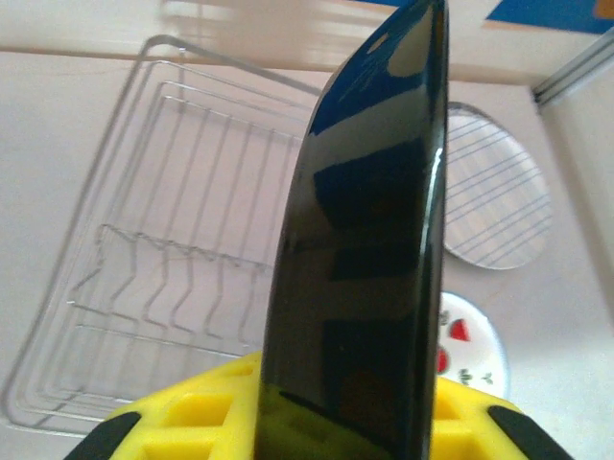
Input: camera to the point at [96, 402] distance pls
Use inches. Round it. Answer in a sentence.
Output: Relative to the camera, the point at [96, 402] sits at a depth of 15 in.
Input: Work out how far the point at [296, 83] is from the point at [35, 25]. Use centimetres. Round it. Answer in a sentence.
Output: distance from the point at [296, 83] to the point at [35, 25] is roughly 34 cm
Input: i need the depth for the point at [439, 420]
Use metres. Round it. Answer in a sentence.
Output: From the viewpoint of this photo, the point at [439, 420] is 0.06 m away.
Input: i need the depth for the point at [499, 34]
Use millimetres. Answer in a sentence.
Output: The point at [499, 34] lies at roughly 604 mm from the camera.
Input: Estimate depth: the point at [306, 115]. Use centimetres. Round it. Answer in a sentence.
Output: Along the camera's viewing axis, the point at [306, 115] is 56 cm out.
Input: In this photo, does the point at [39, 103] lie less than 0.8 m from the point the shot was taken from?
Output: yes
